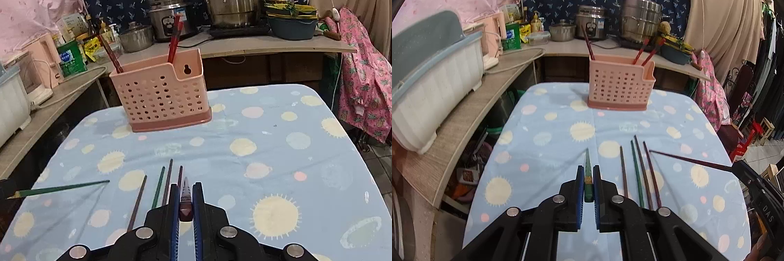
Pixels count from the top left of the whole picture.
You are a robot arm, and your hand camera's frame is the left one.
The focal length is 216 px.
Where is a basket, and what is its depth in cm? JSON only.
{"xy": [164, 92], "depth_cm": 42.0}
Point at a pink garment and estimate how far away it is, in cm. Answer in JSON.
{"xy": [369, 92], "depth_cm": 68.0}
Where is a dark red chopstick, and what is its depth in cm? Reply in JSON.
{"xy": [185, 208], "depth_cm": 11.2}
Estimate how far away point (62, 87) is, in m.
0.78
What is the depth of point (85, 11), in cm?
120.9
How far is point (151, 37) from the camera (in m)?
1.05
